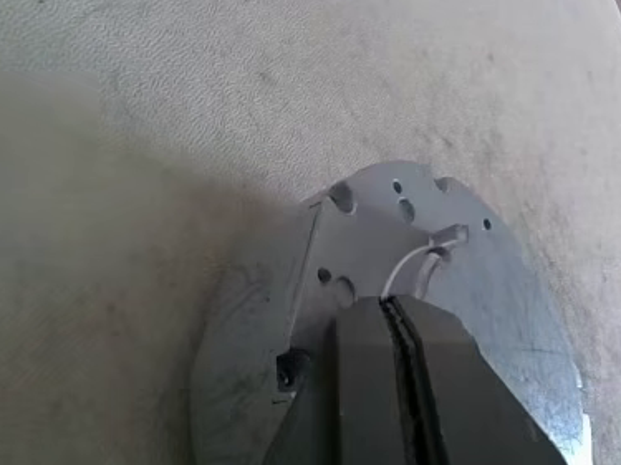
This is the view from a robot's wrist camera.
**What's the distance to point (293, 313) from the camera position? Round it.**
4 in from the camera.

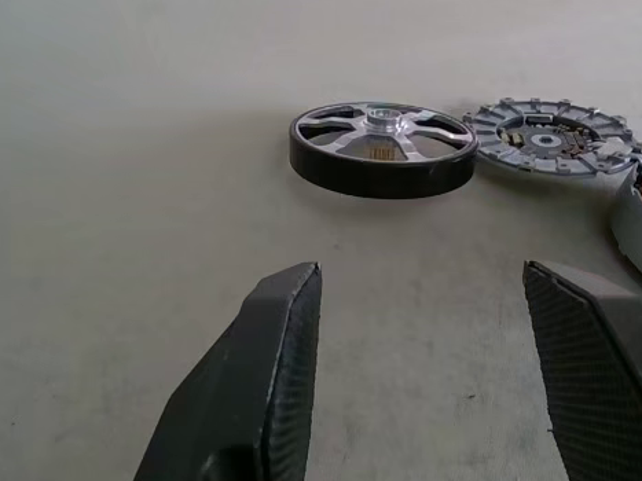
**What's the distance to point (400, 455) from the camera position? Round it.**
7 in from the camera.

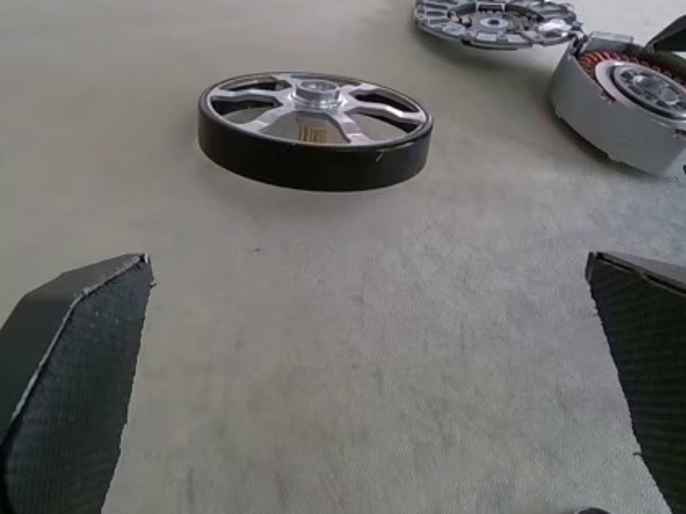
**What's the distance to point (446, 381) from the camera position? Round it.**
8 in from the camera.

